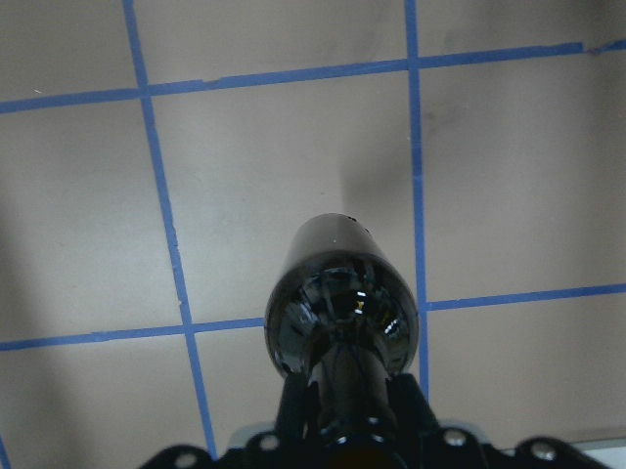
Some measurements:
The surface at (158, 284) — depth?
45.9 cm.
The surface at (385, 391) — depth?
14.1 cm.
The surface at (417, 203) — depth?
44.0 cm.
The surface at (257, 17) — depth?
39.3 cm.
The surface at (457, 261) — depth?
45.6 cm.
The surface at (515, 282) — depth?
46.3 cm.
